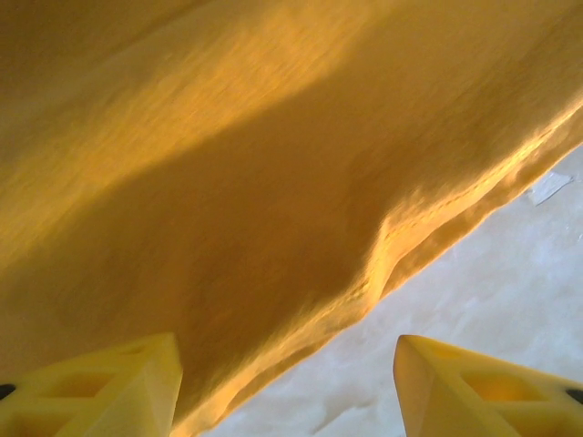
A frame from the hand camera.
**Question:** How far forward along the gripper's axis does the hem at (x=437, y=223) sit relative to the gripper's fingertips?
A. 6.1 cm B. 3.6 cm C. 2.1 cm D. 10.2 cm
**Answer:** B.

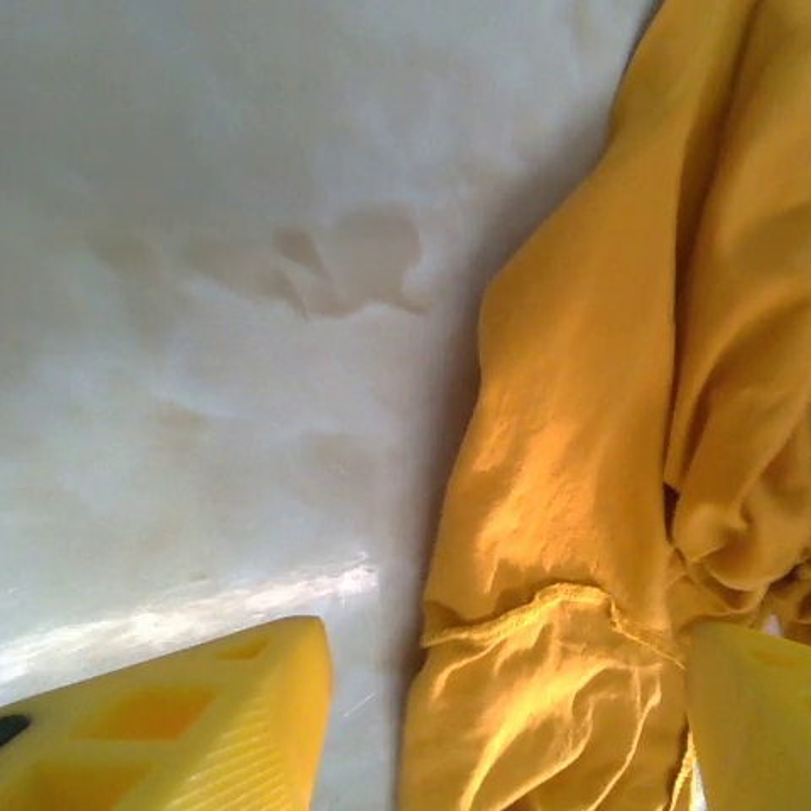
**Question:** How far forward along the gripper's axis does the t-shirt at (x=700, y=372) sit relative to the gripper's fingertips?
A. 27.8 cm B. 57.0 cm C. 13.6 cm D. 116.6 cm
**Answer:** C.

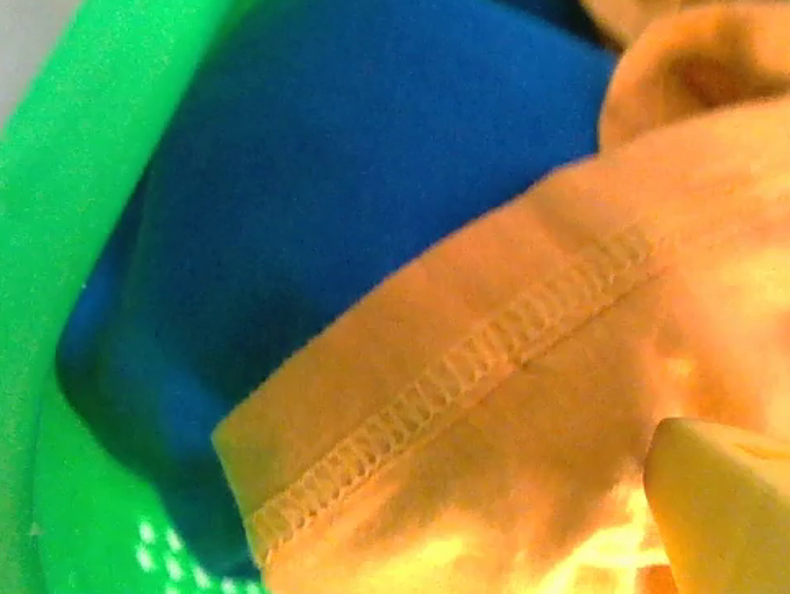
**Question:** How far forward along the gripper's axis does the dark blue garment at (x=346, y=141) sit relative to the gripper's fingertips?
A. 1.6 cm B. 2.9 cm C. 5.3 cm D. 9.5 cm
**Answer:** C.

